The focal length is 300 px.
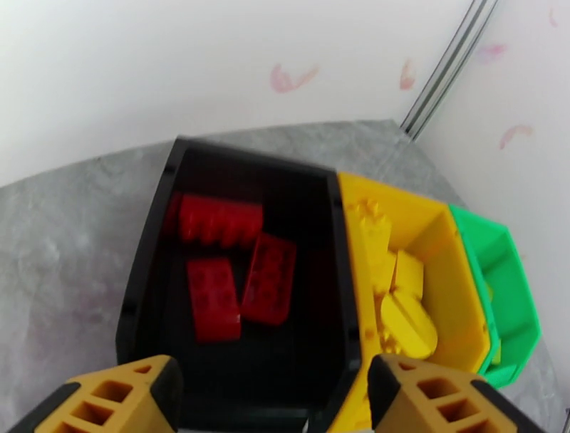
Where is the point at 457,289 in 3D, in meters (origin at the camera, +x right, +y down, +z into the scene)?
(0.148, 0.054, 0.206)

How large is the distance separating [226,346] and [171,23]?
0.851 ft

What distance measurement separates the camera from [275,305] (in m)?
0.212

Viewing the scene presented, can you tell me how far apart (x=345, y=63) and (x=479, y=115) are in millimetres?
271

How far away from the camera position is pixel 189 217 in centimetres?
21.5

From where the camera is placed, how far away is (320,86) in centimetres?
34.7

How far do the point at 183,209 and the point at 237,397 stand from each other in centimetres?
14.1

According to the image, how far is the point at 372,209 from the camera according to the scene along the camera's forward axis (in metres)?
0.217

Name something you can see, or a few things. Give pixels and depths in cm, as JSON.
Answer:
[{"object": "black bin", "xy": [142, 257], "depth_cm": 13.7}]

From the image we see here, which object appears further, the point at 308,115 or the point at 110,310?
the point at 308,115

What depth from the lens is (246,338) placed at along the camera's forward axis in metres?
0.203

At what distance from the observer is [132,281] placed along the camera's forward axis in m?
0.128

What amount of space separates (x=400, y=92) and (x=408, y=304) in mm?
369

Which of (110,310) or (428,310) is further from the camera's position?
(428,310)

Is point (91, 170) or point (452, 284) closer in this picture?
point (452, 284)

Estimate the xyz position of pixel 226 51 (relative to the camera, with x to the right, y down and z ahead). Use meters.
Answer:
(-0.048, -0.163, 0.247)

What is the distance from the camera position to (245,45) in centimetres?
25.2

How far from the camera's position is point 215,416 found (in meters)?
0.133
